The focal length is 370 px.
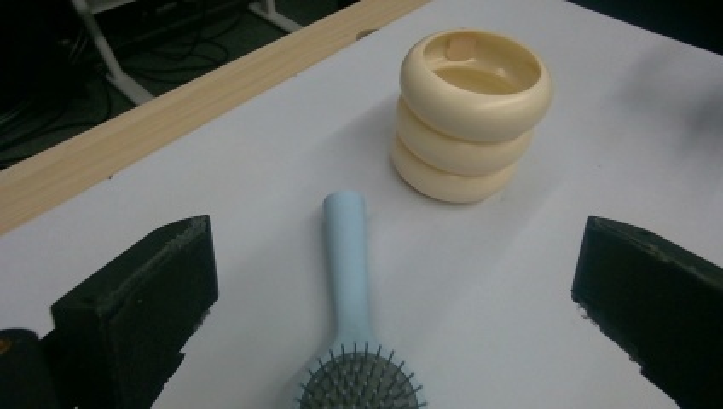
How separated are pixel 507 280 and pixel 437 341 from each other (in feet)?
0.229

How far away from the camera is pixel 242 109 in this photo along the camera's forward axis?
0.355m

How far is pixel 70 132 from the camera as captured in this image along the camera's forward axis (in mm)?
1283

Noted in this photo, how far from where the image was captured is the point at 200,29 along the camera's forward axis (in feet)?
5.639

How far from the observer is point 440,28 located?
464 mm

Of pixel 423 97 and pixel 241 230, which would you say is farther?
pixel 241 230

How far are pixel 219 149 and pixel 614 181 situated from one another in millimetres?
347

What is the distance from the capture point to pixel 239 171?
308mm

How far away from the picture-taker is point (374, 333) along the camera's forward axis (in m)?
0.232

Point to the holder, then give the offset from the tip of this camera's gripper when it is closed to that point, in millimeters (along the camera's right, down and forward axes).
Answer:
(468,115), offset (56, -62, 113)

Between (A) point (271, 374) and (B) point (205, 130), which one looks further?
(B) point (205, 130)

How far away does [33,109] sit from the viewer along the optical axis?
4.303 feet

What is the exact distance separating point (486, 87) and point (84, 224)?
0.323m

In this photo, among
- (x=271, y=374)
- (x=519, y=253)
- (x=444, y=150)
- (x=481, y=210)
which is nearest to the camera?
(x=271, y=374)

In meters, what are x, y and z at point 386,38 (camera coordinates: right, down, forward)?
(0.029, -0.200, 0.443)

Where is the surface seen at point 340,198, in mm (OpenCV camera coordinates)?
(-15, -4, 265)

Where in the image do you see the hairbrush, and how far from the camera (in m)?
(348, 290), 0.233 m

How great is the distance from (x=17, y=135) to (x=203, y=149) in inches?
55.57

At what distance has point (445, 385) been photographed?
8.56 inches
